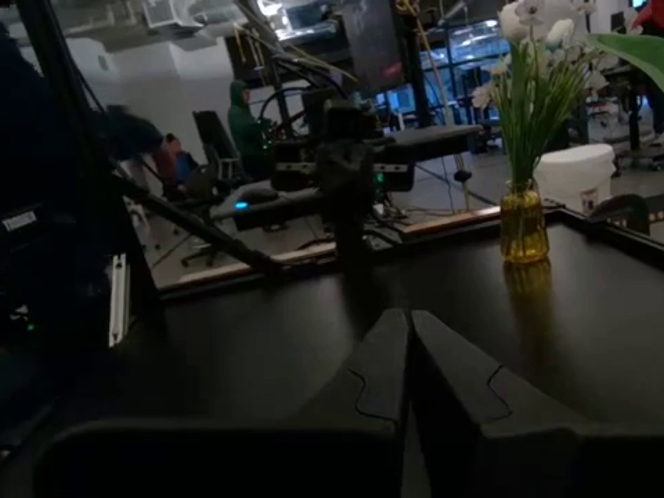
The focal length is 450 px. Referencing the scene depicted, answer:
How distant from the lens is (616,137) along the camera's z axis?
192.64 inches

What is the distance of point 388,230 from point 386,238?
0.109ft

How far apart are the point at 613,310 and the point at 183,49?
215.12 inches

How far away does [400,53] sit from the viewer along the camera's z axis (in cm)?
122.5

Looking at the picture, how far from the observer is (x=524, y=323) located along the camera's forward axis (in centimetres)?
46.6

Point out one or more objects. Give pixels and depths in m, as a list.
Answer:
- yellow vase [522,224]: 0.604 m

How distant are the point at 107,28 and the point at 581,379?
19.032ft

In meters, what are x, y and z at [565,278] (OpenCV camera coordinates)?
(0.293, 0.037, 0.542)

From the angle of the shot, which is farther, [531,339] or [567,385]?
[531,339]

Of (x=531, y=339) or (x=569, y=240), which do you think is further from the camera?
(x=569, y=240)

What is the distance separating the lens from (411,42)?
126.8cm

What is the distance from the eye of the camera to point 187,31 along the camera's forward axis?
5.006 m

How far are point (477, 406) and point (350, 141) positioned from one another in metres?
0.571

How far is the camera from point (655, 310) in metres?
0.430

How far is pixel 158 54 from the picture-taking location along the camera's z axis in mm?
5033

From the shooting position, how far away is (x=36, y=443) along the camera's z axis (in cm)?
46.8

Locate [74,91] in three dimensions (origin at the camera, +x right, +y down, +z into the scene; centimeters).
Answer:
(-38.1, -23.2, 69.3)

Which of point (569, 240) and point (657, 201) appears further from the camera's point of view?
point (657, 201)
